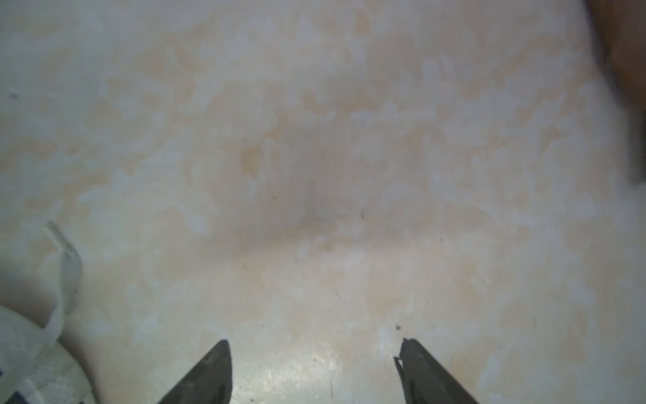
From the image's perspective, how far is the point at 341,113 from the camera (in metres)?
0.16

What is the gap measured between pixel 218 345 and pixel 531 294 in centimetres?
21.1

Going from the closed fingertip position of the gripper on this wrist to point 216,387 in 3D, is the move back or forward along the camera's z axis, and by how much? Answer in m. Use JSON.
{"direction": "back", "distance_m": 0.019}

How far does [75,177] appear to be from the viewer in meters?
0.14

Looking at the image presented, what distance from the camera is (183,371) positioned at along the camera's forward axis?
15.1 cm

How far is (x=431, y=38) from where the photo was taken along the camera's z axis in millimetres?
159

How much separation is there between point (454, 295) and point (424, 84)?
0.14m

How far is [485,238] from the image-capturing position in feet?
0.54

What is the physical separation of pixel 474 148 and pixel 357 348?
0.513ft

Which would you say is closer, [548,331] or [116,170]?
[116,170]

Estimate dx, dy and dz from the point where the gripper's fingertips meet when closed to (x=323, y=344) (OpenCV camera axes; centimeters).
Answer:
(0.3, 3.5, 6.2)

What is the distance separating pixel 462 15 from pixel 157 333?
0.961 feet

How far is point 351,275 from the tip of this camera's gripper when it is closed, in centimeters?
6.7

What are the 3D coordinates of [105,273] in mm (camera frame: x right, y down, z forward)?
(-139, 38, 147)

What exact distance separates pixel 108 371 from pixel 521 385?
29.0cm

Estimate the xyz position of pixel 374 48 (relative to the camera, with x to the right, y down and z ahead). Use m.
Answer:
(0.039, -0.105, 0.156)

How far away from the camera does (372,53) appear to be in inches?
6.16

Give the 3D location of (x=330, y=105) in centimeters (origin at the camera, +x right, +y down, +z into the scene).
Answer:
(0.8, -6.7, 15.5)

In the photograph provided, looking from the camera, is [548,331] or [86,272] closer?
[86,272]

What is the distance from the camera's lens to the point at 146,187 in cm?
14.8

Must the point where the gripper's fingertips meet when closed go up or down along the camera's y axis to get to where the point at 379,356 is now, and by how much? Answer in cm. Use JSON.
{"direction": "down", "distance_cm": 4.5}

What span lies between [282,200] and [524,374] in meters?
0.21

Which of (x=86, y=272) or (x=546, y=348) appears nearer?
(x=86, y=272)

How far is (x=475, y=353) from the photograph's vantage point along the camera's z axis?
0.16 m

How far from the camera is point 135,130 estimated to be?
147 millimetres
